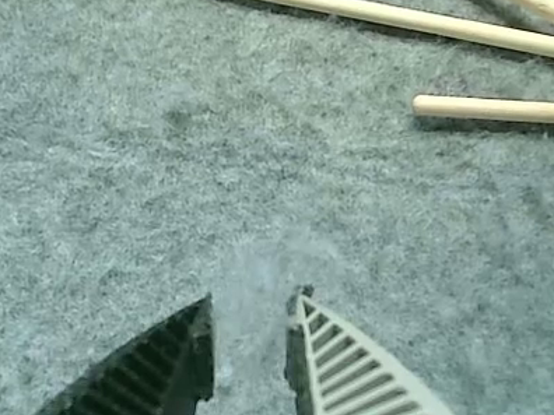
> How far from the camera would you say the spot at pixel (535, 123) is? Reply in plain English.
Somewhere near 7.2 inches.
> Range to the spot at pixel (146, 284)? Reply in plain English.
The camera is 6.9 inches from the spot at pixel (146, 284).
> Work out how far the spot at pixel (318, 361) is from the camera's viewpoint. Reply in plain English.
The camera is 4.4 inches from the spot at pixel (318, 361).
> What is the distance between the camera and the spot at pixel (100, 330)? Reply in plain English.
6.8 inches or so.
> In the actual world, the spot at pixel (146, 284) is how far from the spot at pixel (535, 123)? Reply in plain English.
Around 4.6 inches.
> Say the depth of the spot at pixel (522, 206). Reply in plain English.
I'd say 6.9 inches.
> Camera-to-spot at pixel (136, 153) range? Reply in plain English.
Looks like 7.3 inches.
